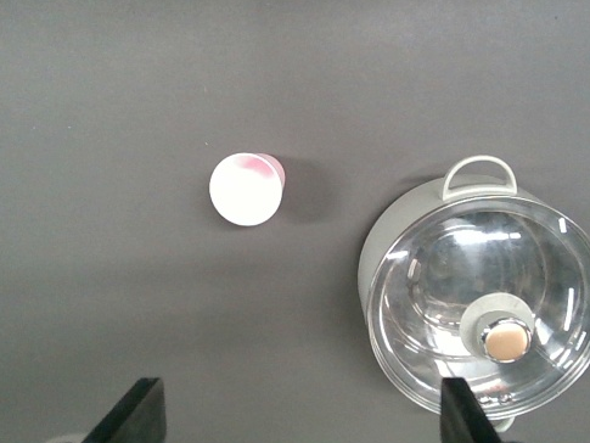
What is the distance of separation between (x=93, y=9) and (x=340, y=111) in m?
0.302

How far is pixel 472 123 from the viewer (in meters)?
0.543

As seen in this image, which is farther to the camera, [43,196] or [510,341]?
[43,196]

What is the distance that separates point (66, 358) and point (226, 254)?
10.69 inches

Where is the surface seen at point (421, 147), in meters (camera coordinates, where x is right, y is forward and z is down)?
(0.151, 0.554, -0.088)

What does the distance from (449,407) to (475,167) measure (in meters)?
0.465

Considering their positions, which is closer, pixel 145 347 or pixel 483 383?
pixel 483 383

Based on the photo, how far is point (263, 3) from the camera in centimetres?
53.0

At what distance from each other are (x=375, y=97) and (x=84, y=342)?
49.6cm

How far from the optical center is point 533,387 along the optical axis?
0.472 metres

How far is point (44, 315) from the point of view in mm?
641

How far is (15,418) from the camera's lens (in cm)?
68.2

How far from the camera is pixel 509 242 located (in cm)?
53.1

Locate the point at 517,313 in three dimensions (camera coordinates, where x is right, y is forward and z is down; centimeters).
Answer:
(20.0, 40.9, 8.3)

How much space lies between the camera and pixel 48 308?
0.639 metres

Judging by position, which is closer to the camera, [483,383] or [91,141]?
[483,383]

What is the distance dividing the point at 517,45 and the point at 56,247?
61.1 centimetres

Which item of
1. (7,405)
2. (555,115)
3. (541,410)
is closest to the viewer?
(555,115)

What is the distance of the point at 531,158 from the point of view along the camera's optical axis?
54.7 centimetres

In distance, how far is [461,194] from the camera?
0.443 m

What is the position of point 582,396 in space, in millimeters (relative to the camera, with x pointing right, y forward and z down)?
(394, 614, 240)

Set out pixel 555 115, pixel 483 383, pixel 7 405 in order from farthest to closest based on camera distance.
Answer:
pixel 7 405 > pixel 555 115 > pixel 483 383

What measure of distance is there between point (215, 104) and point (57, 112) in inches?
7.50
